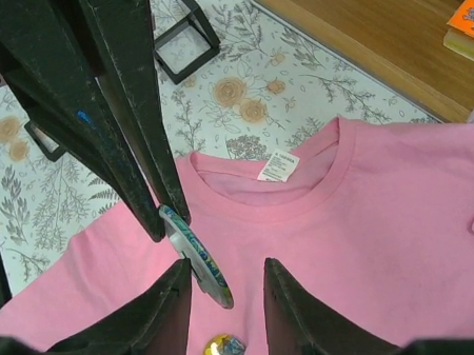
how far till the fingertips are even with the white label at [281, 162]
Around 0.246 metres
How far away from the fingertips is the pink fabric at [427, 231]?
Around 0.308 metres
Which way must you shift to be aligned with the white label at [281, 162]: left or right?
Right
